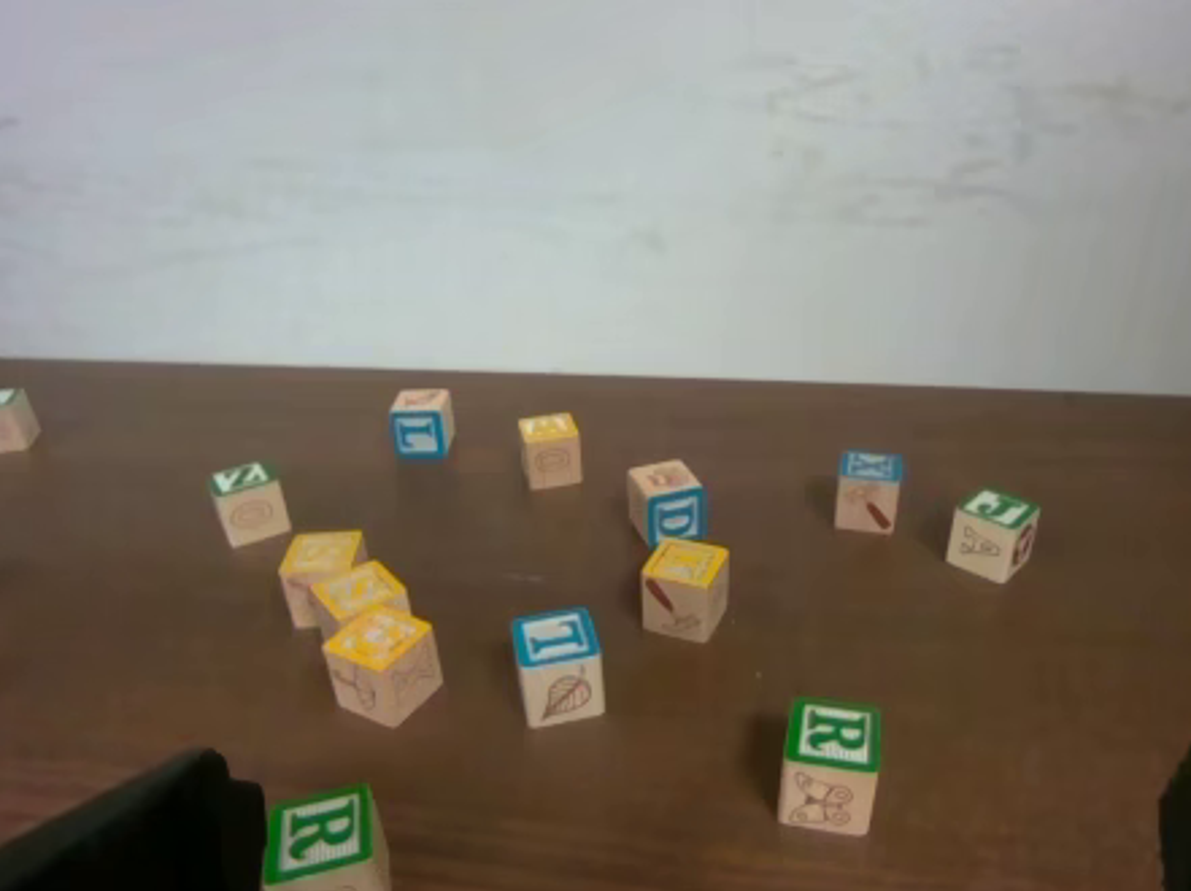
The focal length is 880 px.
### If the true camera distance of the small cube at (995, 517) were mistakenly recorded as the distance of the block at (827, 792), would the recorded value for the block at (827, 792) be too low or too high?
too high

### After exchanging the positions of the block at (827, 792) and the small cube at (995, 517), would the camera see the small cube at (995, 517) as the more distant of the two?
no

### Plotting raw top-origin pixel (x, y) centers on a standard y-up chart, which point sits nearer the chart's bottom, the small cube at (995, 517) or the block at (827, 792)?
the small cube

